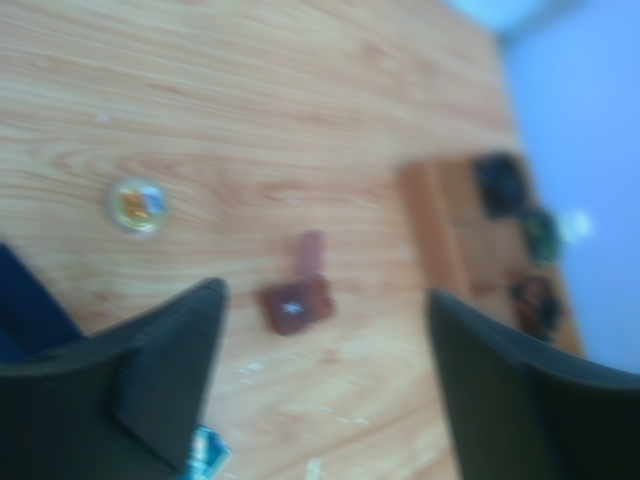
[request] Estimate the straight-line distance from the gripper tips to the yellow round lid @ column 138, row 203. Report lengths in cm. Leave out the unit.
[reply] 18.3
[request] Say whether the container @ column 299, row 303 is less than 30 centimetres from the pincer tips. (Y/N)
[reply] Y
